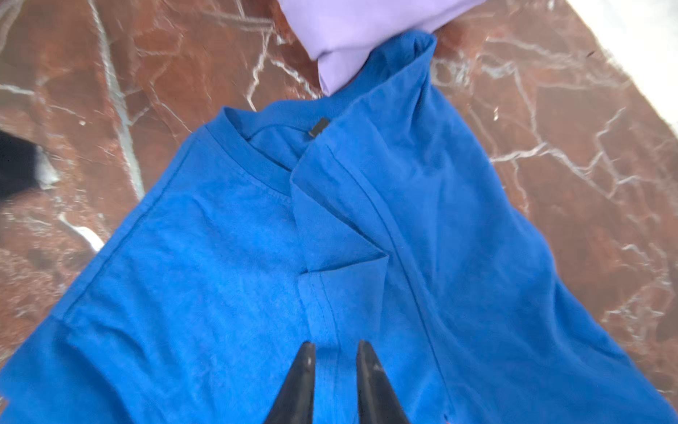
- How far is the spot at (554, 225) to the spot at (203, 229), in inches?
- ~11.4 inches.
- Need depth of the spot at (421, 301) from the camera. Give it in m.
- ~0.185 meters.
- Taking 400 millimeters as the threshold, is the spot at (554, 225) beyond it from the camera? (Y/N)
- N.
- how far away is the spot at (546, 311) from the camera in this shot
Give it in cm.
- ~19.3 centimeters.
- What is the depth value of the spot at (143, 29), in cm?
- ~18.4 centimeters.
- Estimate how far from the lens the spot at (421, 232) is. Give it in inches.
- ~7.5 inches.
